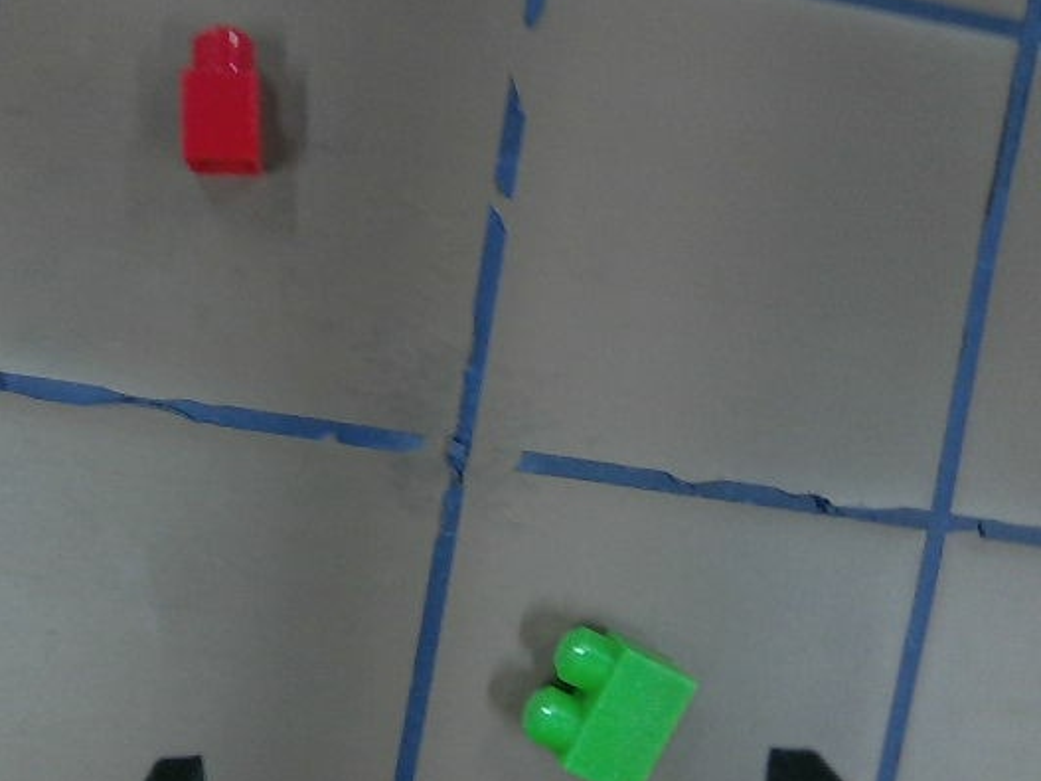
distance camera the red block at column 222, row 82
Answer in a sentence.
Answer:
The red block at column 222, row 82 lies at roughly 0.377m from the camera.
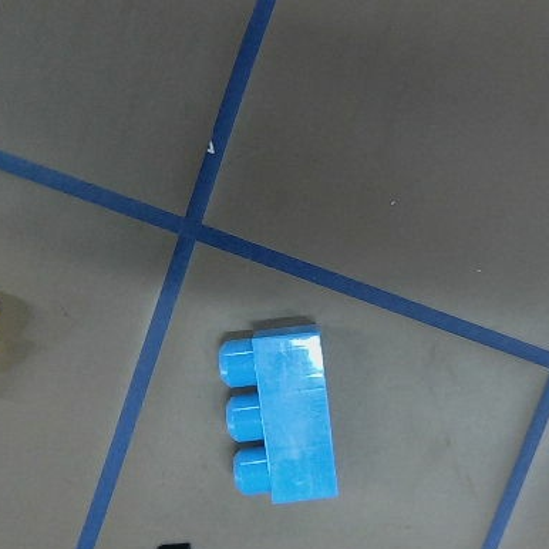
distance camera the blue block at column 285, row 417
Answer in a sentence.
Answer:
The blue block at column 285, row 417 lies at roughly 0.366m from the camera.
